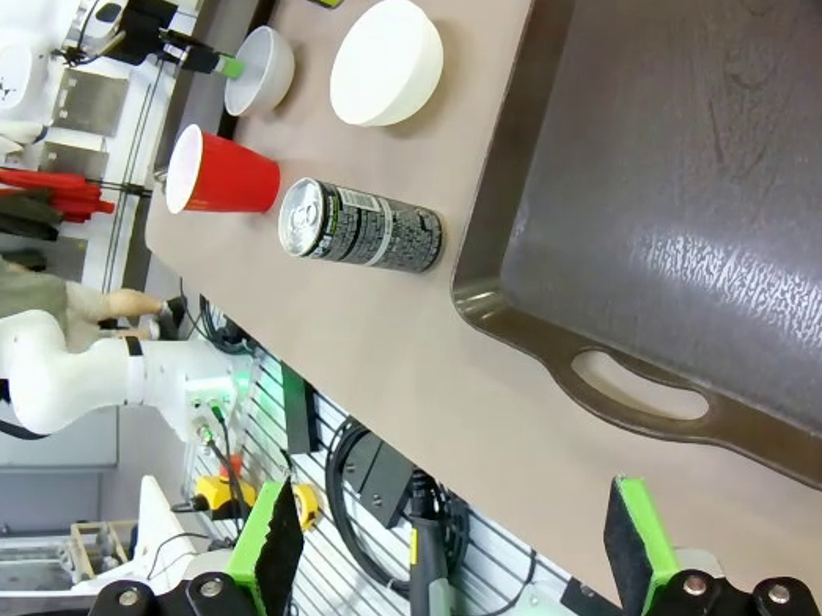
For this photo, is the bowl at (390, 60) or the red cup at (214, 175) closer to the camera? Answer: the bowl
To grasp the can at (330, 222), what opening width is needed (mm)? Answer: 48 mm
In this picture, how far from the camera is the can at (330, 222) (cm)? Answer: 35.1 cm
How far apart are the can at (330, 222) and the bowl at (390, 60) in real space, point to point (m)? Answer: 0.160 m
